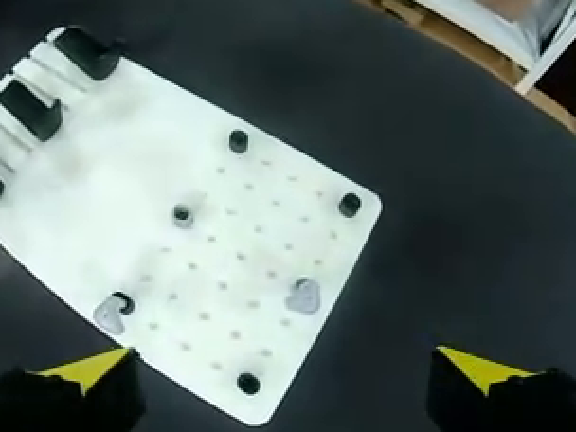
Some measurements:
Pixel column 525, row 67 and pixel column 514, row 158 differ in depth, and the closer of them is pixel column 514, row 158.
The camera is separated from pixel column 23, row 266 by 8.1 inches.
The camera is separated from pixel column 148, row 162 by 9.4 inches.
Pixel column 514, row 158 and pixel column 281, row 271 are 8.7 inches apart.
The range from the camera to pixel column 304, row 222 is 9.5 inches.
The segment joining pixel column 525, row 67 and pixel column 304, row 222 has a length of 61.4 inches.
